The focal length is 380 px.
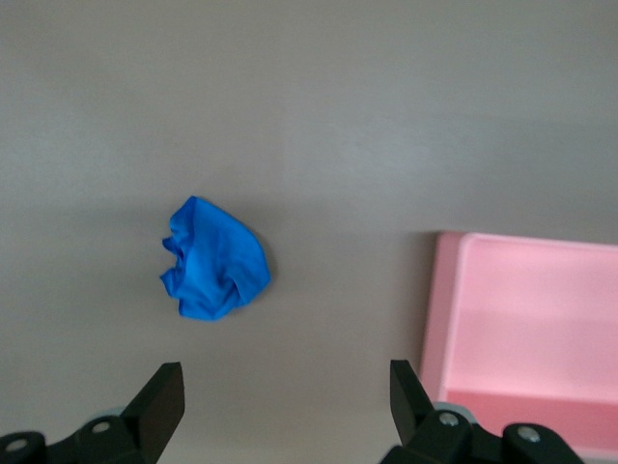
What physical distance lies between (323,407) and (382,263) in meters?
0.223

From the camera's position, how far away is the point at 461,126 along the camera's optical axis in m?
0.468

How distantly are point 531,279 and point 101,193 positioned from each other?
57.8cm

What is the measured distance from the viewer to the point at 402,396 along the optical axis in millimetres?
127

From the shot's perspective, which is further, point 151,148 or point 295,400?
point 295,400

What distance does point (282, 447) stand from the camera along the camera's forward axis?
1.762ft

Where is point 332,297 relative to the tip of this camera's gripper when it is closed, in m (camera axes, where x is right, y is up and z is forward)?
(0.039, -0.026, 0.340)

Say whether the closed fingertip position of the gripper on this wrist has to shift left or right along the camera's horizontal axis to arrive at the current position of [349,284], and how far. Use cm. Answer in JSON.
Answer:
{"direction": "right", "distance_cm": 6.1}

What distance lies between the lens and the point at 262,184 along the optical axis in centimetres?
48.2

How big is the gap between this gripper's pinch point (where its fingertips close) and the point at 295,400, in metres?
0.403

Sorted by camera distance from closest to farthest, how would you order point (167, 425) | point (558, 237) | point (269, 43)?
point (167, 425), point (269, 43), point (558, 237)

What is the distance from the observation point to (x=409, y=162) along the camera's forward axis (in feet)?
1.560

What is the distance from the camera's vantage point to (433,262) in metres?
0.494

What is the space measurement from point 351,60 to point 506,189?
25.6cm

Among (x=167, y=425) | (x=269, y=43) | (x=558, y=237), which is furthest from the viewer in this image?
(x=558, y=237)

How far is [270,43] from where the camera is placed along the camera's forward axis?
456 millimetres

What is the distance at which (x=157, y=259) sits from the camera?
499 mm

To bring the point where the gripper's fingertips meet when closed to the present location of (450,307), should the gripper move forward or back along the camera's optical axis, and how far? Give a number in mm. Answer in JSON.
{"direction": "forward", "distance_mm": 249}

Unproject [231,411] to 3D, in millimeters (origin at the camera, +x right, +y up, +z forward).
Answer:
(-114, -253, 530)

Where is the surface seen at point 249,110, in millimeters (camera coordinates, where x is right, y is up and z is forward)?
(-77, 154, 468)

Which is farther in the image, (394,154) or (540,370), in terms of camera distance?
(540,370)

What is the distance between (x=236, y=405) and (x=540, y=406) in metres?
0.415

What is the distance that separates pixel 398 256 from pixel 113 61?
0.437 meters

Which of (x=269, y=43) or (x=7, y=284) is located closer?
(x=269, y=43)

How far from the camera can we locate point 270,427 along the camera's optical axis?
533mm

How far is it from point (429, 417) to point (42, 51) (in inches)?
22.84

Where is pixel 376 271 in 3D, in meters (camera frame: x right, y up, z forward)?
(0.086, -0.050, 0.497)
